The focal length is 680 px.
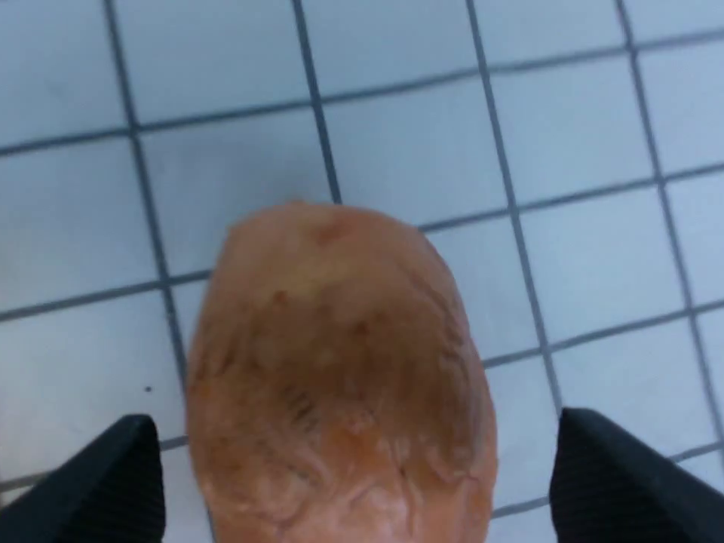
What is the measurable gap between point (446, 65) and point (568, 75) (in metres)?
0.037

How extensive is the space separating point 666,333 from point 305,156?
0.382 ft

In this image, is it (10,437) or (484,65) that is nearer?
(10,437)

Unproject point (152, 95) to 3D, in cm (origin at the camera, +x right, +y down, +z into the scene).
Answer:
(-5.4, -4.5, 17.6)

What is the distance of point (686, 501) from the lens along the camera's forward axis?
8.4 centimetres

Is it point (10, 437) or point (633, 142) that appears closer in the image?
point (10, 437)

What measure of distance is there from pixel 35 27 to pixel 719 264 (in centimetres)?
20.2

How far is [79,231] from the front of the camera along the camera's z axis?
170 mm

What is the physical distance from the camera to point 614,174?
205mm

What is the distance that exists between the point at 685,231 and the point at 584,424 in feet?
0.408

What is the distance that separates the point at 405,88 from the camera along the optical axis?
19.2cm

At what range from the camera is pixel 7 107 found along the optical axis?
0.168m

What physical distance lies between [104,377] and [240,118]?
7.6cm

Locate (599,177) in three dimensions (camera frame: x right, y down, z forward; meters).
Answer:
(0.069, -0.027, 0.203)

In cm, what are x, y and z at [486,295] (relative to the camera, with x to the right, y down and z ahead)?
(3.5, 0.7, 19.1)

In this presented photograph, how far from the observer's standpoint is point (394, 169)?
7.43 inches

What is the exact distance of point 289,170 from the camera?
0.597 feet

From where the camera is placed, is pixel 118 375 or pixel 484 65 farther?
pixel 484 65

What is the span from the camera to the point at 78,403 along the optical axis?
170 mm

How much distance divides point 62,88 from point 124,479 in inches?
4.47

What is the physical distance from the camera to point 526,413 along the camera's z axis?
19.1cm
